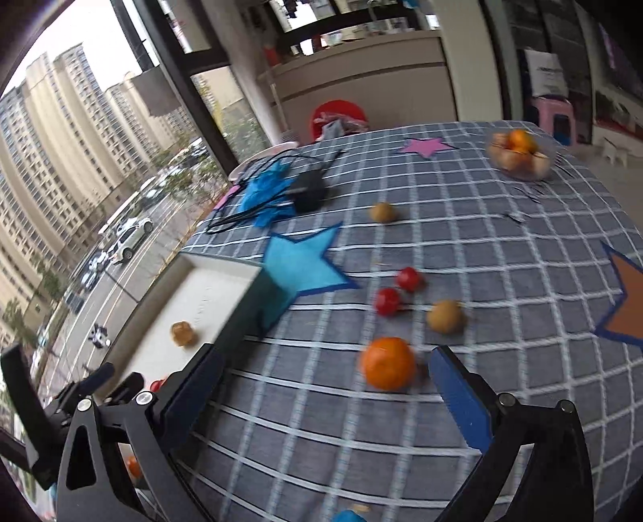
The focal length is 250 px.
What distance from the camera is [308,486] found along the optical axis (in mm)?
128

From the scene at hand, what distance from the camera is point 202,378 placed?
0.08 meters

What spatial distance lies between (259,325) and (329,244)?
0.396 ft

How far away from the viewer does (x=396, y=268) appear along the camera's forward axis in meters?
0.23

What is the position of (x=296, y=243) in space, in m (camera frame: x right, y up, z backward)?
(-0.035, 0.039, -0.310)

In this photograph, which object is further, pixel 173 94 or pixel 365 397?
pixel 173 94

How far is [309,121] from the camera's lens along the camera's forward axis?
1.33 meters

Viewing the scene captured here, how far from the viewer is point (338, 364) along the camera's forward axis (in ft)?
0.62

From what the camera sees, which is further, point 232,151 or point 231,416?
point 232,151

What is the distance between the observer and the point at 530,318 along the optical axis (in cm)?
14.6

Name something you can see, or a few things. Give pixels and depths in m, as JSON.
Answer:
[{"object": "tan fruit", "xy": [444, 317], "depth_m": 0.162}, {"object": "white tray", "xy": [219, 269], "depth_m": 0.321}, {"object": "checked tablecloth", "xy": [502, 281], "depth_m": 0.177}, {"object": "orange", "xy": [388, 363], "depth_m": 0.146}]

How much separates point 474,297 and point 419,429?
0.11 metres

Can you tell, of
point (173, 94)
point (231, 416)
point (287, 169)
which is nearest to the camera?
point (231, 416)

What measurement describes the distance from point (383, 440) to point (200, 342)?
0.711 feet

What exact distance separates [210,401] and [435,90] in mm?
1626

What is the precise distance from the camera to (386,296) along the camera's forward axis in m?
0.20

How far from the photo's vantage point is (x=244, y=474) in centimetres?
14.4

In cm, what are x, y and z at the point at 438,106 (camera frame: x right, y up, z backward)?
(66.8, 99.1, -109.7)
